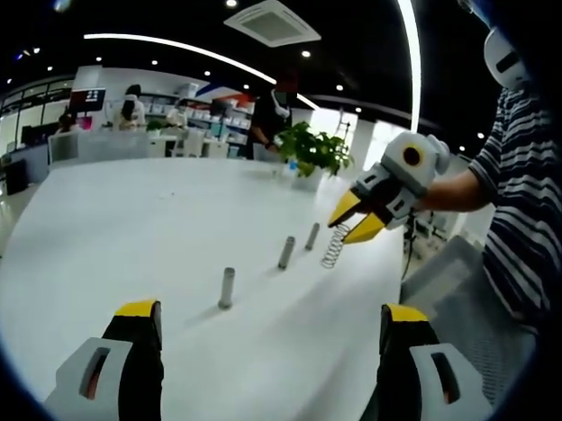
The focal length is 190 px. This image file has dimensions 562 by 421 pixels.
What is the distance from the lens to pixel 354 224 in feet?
2.01

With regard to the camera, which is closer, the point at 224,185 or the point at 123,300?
the point at 123,300

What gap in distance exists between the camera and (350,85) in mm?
3542

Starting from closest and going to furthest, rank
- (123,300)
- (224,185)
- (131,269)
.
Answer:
(123,300) < (131,269) < (224,185)

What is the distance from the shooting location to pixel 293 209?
60.9 cm

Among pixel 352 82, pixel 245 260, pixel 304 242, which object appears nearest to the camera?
pixel 245 260

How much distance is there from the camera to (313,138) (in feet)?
2.80

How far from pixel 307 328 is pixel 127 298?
0.736 feet

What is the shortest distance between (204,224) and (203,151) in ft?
9.51

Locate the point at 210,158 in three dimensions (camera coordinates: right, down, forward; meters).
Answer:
(-0.471, -0.351, 1.188)

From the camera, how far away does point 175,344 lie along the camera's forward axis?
0.13 metres

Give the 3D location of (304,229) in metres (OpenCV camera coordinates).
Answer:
(0.060, 0.049, 0.477)

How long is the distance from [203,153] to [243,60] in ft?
8.89

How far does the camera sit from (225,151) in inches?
126.99

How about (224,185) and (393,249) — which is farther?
(224,185)

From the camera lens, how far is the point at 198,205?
45.4cm

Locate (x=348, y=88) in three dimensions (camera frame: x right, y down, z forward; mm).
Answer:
(1632, -2948, 3718)

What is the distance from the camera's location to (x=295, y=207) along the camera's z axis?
0.63 metres

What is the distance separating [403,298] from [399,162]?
29.9cm

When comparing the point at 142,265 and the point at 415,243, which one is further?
the point at 415,243

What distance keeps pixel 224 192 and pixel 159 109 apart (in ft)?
16.07

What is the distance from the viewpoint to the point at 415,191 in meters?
0.21

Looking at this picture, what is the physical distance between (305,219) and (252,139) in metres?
1.22
